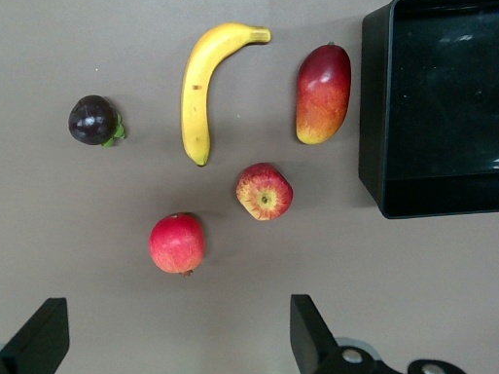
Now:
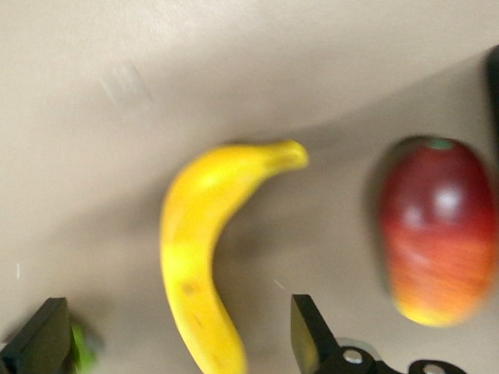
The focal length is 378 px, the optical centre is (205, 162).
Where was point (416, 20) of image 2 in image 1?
out of view
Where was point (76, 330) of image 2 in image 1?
[117, 115]
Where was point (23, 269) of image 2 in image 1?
[100, 69]
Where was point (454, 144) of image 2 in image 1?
[340, 47]
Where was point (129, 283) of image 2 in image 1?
[157, 94]
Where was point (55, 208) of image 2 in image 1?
[132, 37]
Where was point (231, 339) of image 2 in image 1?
[207, 132]
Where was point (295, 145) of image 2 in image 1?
[267, 30]
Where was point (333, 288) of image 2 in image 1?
[266, 127]
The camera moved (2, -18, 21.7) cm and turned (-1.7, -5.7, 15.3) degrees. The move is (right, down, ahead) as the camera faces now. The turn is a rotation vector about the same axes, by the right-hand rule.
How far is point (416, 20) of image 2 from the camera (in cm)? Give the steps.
Match in image 1: out of view, so can't triangulate
Estimated depth ≈ 21.5 cm
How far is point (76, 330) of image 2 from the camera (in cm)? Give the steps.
Match in image 1: (117, 115)
Lens distortion: small
With the camera's turn undone = (117, 115) rotated by (1.7, 5.7, -15.3) degrees = (145, 124)
Shift in y = 124 - 330 = -206 px
Pixels from centre = 124 - 162 = -38 px
Depth = (focal length * move down - pixels from centre * move ahead) / shift = (378 * (-18) - (-38) * 21.7) / (-206) = (-6804 - (-824.6)) / (-206) = -5979.4 / (-206) = 29.0 cm
